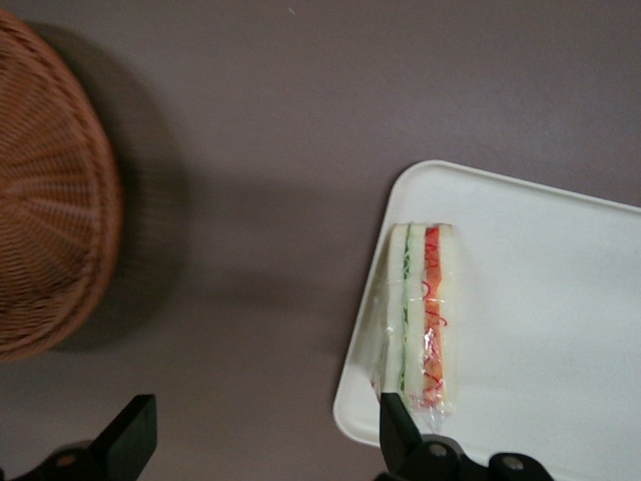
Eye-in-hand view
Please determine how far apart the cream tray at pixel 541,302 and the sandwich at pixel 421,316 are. 5.1 inches.
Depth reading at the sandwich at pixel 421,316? 10.8 inches.
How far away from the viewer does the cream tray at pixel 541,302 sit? 13.0 inches.
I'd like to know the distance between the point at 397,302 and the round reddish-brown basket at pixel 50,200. 12.0 inches.
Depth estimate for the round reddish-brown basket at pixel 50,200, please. 13.1 inches.
